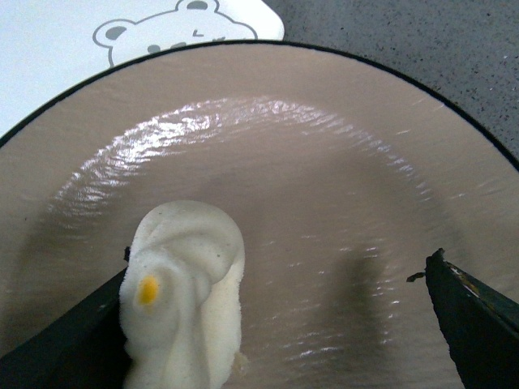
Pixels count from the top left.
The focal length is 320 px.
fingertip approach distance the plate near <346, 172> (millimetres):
56
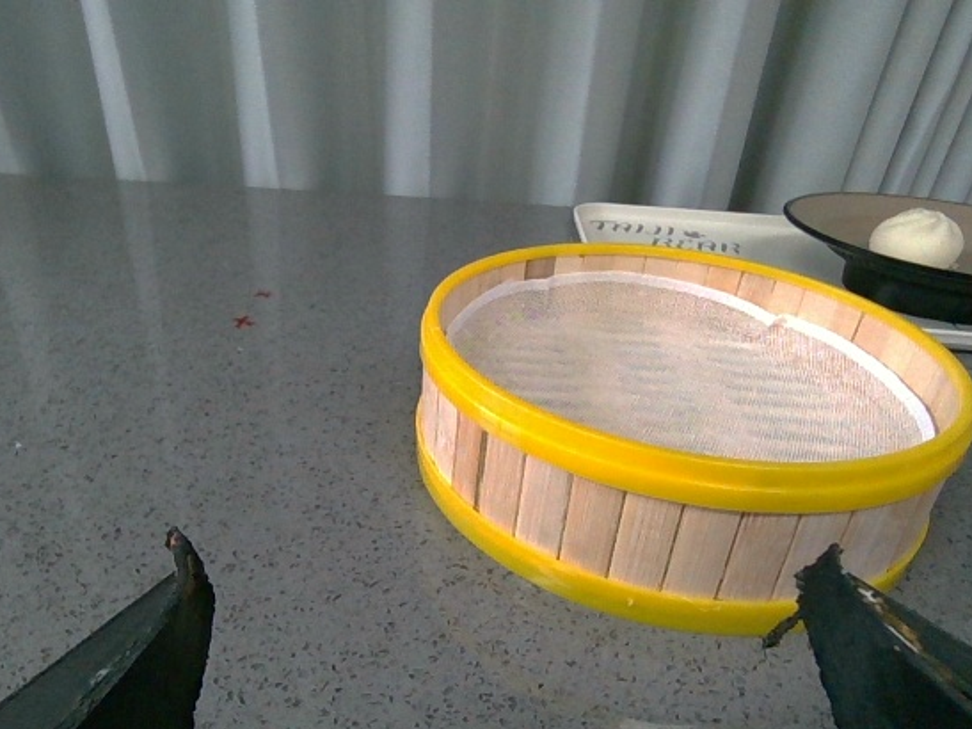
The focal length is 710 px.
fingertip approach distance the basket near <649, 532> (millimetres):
101
